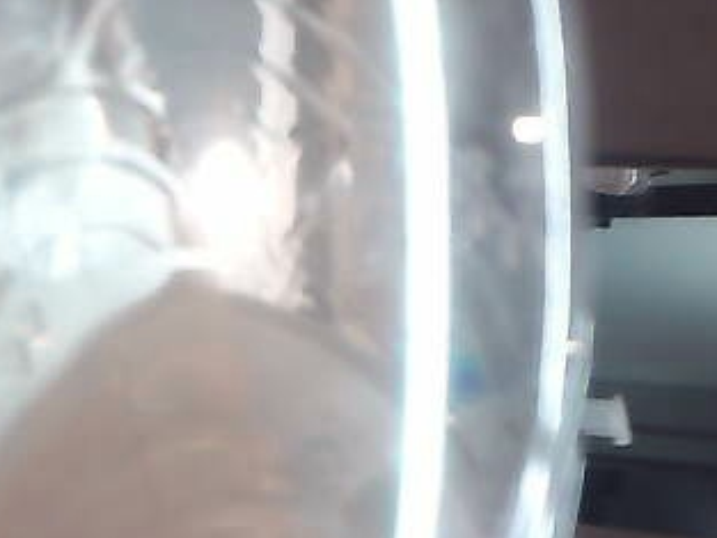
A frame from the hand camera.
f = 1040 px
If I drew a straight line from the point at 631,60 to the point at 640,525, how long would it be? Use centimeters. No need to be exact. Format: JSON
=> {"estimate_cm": 25}
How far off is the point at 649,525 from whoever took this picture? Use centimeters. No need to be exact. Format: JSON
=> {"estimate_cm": 58}
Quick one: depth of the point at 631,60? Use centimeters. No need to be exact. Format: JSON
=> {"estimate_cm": 54}
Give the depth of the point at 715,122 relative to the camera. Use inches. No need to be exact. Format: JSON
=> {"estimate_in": 21}
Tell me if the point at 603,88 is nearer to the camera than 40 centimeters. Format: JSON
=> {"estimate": false}
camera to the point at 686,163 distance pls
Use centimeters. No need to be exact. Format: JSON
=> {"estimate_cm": 54}
